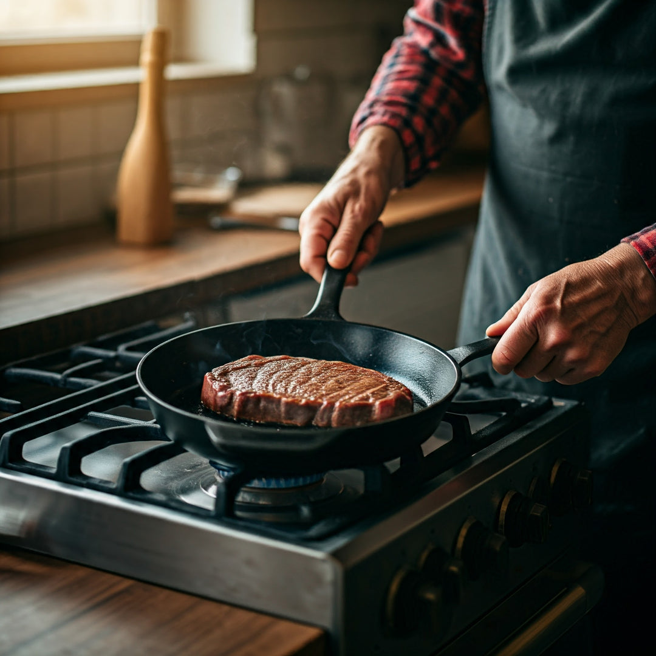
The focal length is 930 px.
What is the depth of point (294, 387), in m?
0.945
